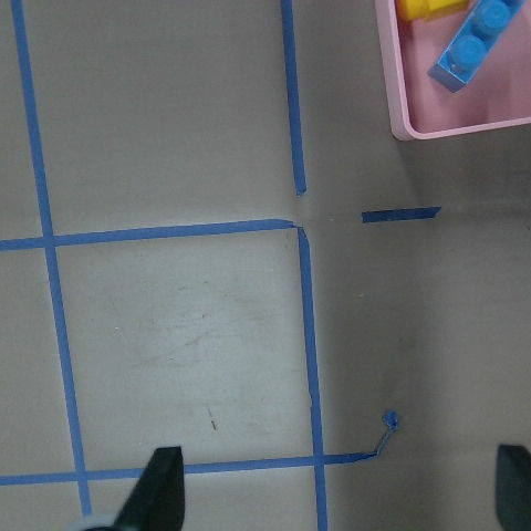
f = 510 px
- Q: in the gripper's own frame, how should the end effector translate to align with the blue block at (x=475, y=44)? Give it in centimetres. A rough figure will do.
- Right: 12 centimetres / up: 20 centimetres
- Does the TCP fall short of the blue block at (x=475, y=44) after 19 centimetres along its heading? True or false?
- True
